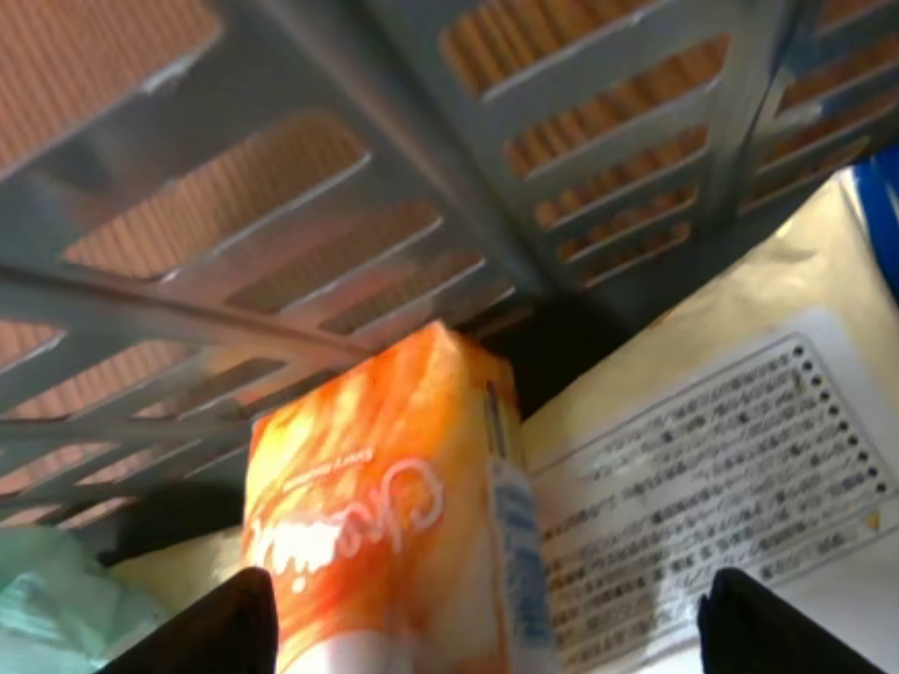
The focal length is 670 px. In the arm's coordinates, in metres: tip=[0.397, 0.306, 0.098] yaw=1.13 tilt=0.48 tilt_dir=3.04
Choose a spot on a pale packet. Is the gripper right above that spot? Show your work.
Pale packet: pixel (747, 495)
Spot straight below the gripper: (479, 604)
Offset right in the picture ~ 0.041 m
Offset up in the picture ~ 0.014 m
Picture right, in the arm's axes = (cos(yaw), sin(yaw)) = (cos(1.13), sin(1.13)) = (0.427, 0.904)
Picture up, in the arm's axes = (-sin(yaw), cos(yaw)) = (-0.904, 0.427)
Move = offset right * picture right + offset up * picture up = 0.041 * (0.427, 0.904) + 0.014 * (-0.904, 0.427) = (0.005, 0.043) m
Goal = tip + move = (0.397, 0.306) + (0.005, 0.043) = (0.402, 0.349) m
Length of the move = sqrt(0.005**2 + 0.043**2) = 0.043 m
Lined up (within 0.02 m)? 0.043 >= 0.02, so no
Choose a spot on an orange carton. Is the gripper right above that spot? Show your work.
Orange carton: pixel (365, 518)
Spot straight below the gripper: (479, 604)
Offset right in the picture ~ -0.020 m
Offset up in the picture ~ 0.010 m
Picture right, in the arm's axes = (cos(yaw), sin(yaw)) = (cos(1.13), sin(1.13)) = (0.427, 0.904)
Picture up, in the arm's axes = (-sin(yaw), cos(yaw)) = (-0.904, 0.427)
Move = offset right * picture right + offset up * picture up = -0.020 * (0.427, 0.904) + 0.010 * (-0.904, 0.427) = (-0.018, -0.014) m
Goal = tip + move = (0.397, 0.306) + (-0.018, -0.014) = (0.379, 0.292) m
Length of the move = sqrt((-0.018)**2 + (-0.014)**2) = 0.023 m
Lined up (within 0.02 m)? 0.023 >= 0.02, so no
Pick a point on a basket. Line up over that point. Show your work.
Basket: pixel (337, 145)
Spot straight below the gripper: (479, 604)
Offset right in the picture ~ -0.005 m
Offset up in the picture ~ 0.053 m
Picture right, in the arm's axes = (cos(yaw), sin(yaw)) = (cos(1.13), sin(1.13)) = (0.427, 0.904)
Picture up, in the arm's axes = (-sin(yaw), cos(yaw)) = (-0.904, 0.427)
Move = offset right * picture right + offset up * picture up = -0.005 * (0.427, 0.904) + 0.053 * (-0.904, 0.427) = (-0.050, 0.018) m
Goal = tip + move = (0.397, 0.306) + (-0.050, 0.018) = (0.347, 0.324) m
Length of the move = sqrt((-0.050)**2 + 0.018**2) = 0.053 m
Lined up already (within 0.02 m)? 0.053 >= 0.02, so no
